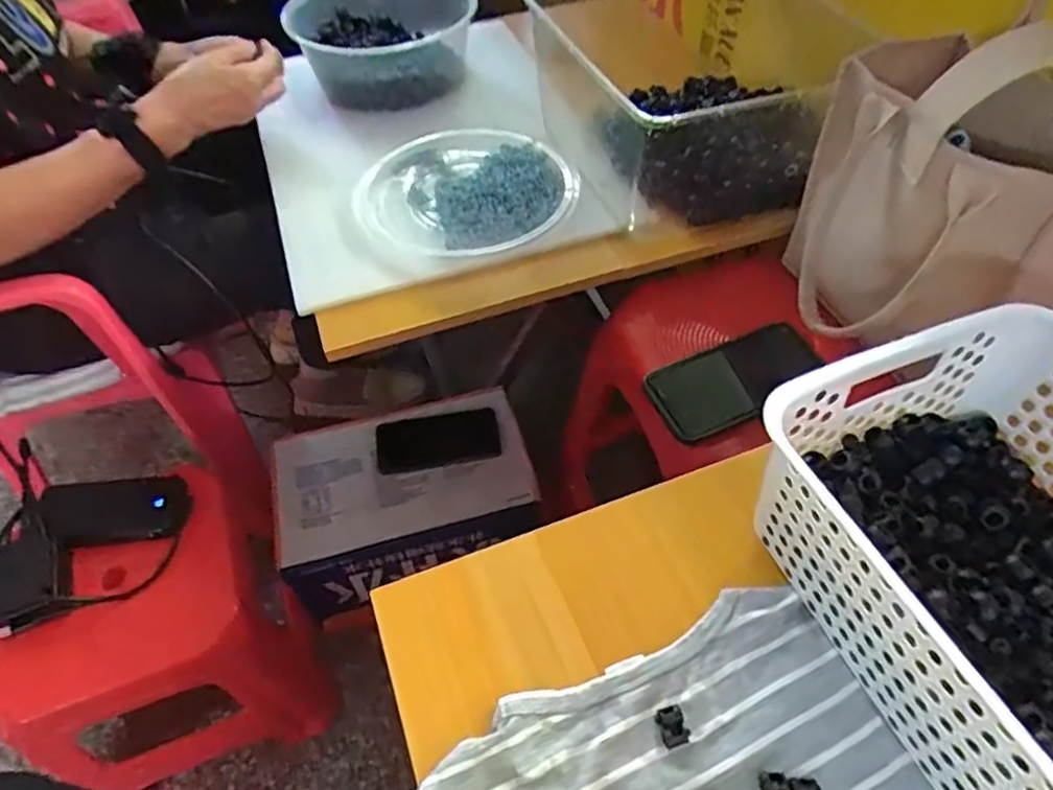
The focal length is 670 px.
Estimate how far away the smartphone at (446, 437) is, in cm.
90.9
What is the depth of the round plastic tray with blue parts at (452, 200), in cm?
72.0
